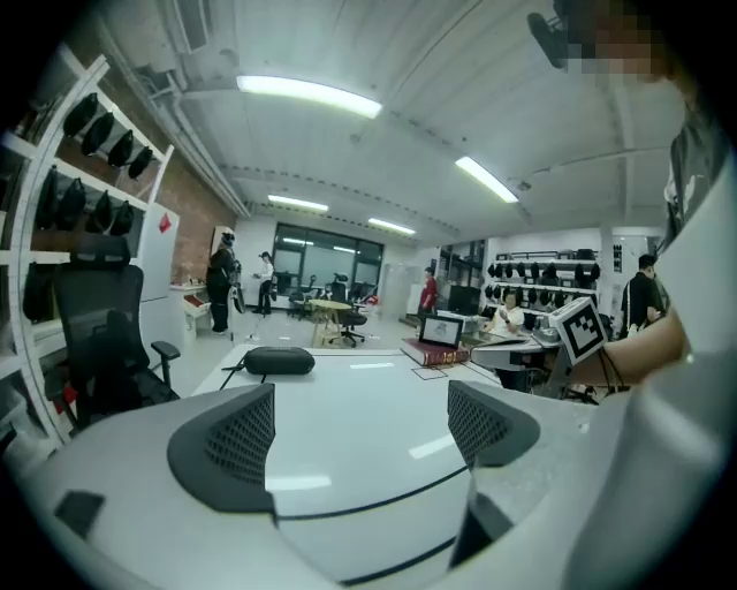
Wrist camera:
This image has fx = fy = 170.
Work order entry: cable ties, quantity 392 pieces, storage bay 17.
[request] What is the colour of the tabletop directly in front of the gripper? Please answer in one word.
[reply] White
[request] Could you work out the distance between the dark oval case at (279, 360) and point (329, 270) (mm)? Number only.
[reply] 4880
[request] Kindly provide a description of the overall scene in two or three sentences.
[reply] The photograph is a wide-angle view of a busy workspace in which several people are standing or seated. Shelves holding rows of dark items line parts of the room, and office chairs are visible at the left and in the background. In the foreground, the two dark textured jaws of a gripper face a table.
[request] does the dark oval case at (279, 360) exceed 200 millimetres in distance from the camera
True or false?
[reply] True.
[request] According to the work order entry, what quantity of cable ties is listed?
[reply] The listed quantity of cable ties is 392 pieces.
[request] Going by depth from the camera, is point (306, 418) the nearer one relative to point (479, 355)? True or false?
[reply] False.
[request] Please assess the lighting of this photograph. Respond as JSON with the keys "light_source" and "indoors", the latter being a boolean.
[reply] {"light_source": "ceiling lights", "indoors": true}
